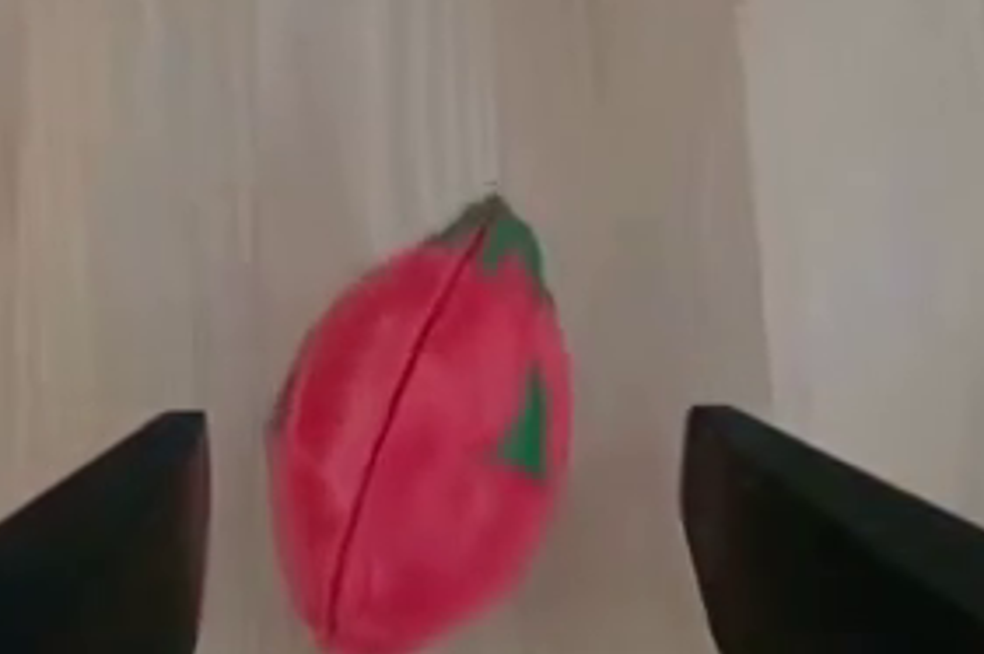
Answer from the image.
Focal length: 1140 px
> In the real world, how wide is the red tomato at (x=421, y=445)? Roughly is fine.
5 cm.
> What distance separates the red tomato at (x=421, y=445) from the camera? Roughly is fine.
17 cm.
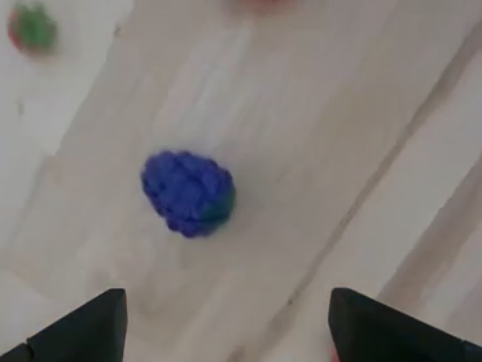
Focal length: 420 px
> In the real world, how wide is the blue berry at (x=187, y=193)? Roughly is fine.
6 cm.
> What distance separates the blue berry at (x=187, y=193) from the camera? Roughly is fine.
24 cm.
